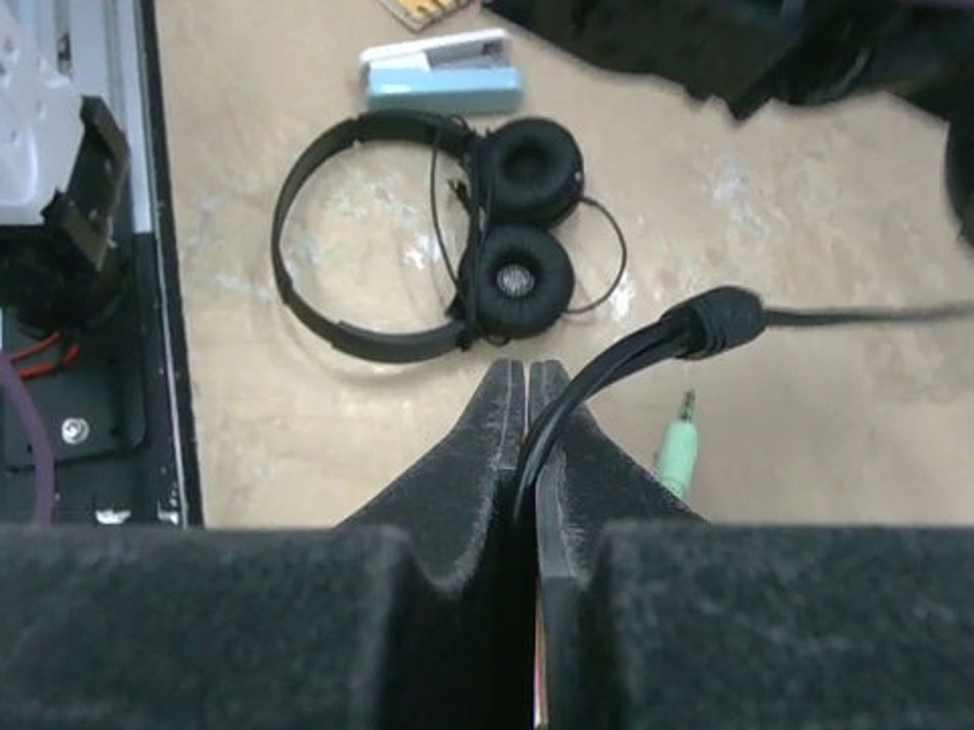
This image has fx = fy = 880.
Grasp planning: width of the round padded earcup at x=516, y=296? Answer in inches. The round padded earcup at x=516, y=296: about 2.6 in.
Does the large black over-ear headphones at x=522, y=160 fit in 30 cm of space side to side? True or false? true
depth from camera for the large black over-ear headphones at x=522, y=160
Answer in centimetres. Roughly 53.5 cm.
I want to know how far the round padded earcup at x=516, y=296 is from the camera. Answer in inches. The round padded earcup at x=516, y=296 sits about 19.8 in away.
